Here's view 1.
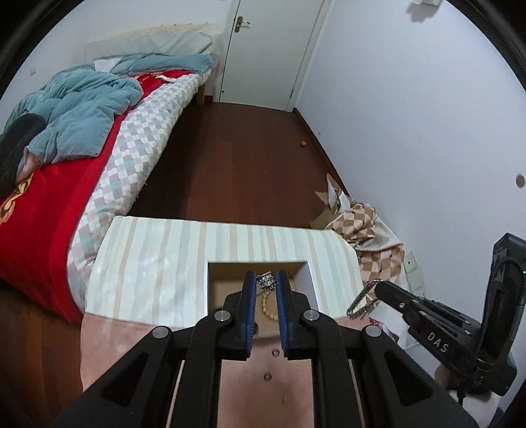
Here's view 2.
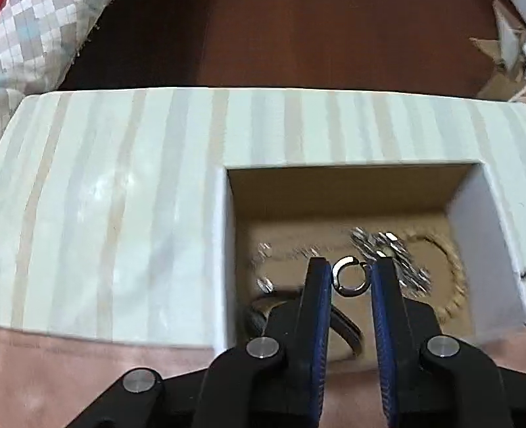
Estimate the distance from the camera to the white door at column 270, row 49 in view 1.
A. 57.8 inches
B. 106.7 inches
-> A. 57.8 inches
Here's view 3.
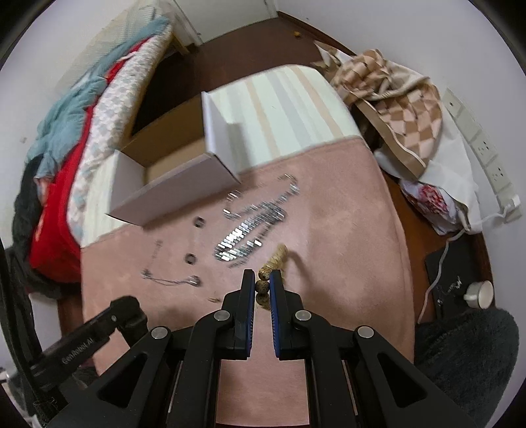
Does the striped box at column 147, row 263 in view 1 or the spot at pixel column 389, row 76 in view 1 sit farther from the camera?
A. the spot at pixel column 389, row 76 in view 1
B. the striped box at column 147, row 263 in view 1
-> A. the spot at pixel column 389, row 76 in view 1
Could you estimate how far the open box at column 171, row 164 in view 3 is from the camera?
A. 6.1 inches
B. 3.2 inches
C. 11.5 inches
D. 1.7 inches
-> C. 11.5 inches
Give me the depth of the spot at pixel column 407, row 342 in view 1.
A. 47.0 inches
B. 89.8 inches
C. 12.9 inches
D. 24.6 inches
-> D. 24.6 inches
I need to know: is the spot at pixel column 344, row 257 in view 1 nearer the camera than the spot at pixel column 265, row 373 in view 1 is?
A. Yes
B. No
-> B. No
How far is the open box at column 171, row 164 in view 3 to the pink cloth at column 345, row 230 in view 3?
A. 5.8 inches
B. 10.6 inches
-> B. 10.6 inches
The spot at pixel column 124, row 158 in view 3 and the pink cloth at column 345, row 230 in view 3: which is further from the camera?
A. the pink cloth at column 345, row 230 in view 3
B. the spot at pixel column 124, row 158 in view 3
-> B. the spot at pixel column 124, row 158 in view 3
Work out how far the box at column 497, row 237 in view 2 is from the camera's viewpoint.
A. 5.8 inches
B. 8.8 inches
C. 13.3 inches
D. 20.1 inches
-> B. 8.8 inches
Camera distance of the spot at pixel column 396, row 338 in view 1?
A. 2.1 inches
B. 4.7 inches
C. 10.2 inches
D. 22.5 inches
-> D. 22.5 inches
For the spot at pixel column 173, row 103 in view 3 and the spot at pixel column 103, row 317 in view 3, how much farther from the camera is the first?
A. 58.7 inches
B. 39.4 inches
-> B. 39.4 inches
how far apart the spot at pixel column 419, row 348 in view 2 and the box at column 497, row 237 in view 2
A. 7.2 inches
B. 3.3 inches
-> A. 7.2 inches
